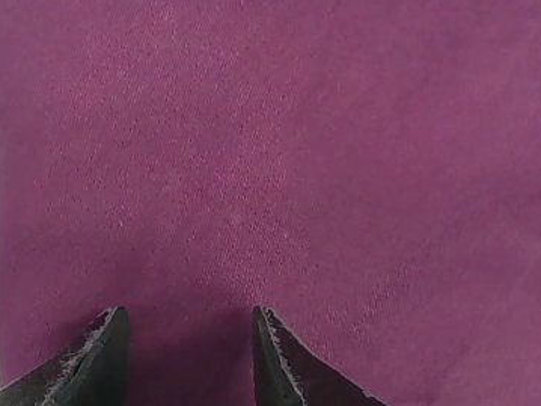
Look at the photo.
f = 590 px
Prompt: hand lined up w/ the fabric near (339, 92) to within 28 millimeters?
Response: No

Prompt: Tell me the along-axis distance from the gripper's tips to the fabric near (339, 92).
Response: That'd be 8.1 centimeters.

